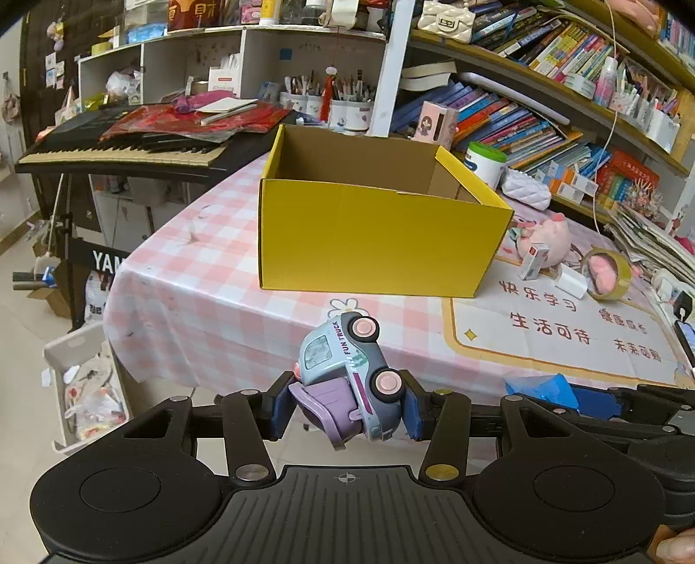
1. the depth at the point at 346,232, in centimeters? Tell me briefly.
Seen from the camera, the point at 346,232 lies at a depth of 27.9 cm.
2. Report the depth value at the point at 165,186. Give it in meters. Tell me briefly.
In camera coordinates, the point at 165,186 has a depth of 0.955 m.
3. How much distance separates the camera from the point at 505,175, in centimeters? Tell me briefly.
The range from the camera to the point at 505,175 is 65.7 cm.
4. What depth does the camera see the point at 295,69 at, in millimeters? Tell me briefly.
The z-distance from the camera to the point at 295,69 is 856 mm.
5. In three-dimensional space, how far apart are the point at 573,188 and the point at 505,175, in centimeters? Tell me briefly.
From the point at 573,188 to the point at 505,175 it is 23.6 cm.
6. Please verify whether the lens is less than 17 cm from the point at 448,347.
nope
